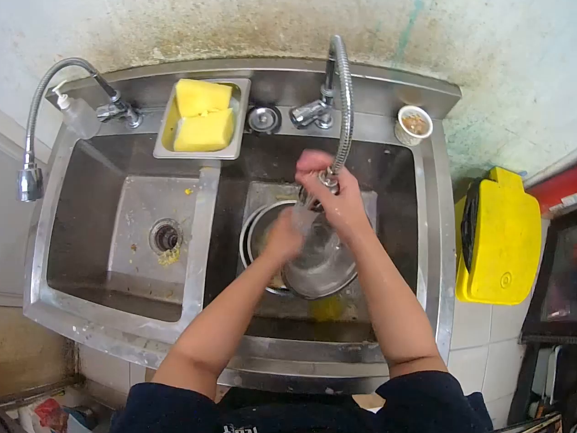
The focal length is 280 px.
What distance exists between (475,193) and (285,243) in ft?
2.187

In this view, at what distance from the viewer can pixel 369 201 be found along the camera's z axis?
82.6cm

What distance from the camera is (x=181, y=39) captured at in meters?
0.422

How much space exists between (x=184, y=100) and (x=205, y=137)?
0.378 feet

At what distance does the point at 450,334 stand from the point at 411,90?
48.9cm

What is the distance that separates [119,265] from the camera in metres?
0.779

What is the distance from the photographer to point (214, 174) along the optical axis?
1.790ft

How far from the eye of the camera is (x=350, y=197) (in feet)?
1.212

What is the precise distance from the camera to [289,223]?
47.8 cm

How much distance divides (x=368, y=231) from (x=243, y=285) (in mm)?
195

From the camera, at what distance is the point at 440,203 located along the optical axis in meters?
0.506

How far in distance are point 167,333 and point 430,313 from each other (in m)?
0.507

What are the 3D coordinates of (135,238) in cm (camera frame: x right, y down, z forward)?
(-49.0, 7.3, 80.8)

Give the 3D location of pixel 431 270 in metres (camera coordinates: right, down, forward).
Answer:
(0.275, 0.104, 0.485)

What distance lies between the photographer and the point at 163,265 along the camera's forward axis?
791mm

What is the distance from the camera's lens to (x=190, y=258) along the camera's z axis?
1.674 feet

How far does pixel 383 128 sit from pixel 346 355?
0.480 meters

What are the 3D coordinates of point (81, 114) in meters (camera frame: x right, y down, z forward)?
(-0.500, -0.246, 0.513)
